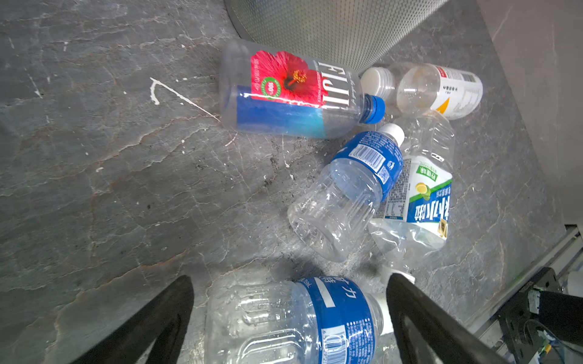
Which one is closer up, the spot at (464, 184) or the small blue-label bottle seen at (284, 324)? Return JSON.
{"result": "small blue-label bottle seen at (284, 324)"}

distance the spot at (499, 122) and the spot at (344, 156)
I need it in cm. Return JSON.
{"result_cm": 47.5}

How far from the camera would you say the spot at (344, 156) is? I need it in cm. Return JSON.
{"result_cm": 19.9}

